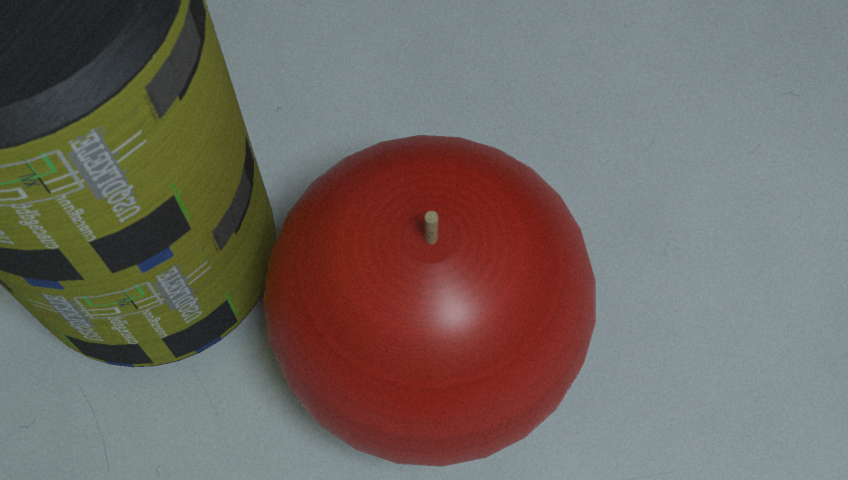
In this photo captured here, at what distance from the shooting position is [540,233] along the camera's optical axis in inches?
8.30

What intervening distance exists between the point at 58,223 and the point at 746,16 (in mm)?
213

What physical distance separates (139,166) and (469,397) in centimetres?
7.7

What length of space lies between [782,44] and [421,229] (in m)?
0.154

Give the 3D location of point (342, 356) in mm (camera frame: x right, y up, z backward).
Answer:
(-16, -23, -205)

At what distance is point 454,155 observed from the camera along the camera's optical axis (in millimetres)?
217

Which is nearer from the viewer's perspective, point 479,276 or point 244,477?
point 479,276

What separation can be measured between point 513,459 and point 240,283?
7.9 cm

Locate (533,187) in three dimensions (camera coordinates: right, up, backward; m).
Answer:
(0.023, 0.011, -0.219)

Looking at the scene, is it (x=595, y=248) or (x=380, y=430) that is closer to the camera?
(x=380, y=430)

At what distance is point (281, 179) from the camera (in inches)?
11.25

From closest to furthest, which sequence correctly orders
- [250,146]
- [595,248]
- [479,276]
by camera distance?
1. [479,276]
2. [250,146]
3. [595,248]

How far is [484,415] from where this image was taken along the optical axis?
207 millimetres

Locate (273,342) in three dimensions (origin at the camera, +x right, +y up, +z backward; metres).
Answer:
(-0.032, -0.022, -0.223)

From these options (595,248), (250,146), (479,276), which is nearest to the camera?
(479,276)

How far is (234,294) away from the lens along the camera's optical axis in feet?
0.819

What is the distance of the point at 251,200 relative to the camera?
236 mm

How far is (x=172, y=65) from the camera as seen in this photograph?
17.1cm

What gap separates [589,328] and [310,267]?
0.202 ft

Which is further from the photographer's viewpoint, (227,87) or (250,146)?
(250,146)

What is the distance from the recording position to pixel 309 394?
8.51 inches

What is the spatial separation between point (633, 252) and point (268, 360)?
0.100 m

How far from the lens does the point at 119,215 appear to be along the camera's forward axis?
0.615ft
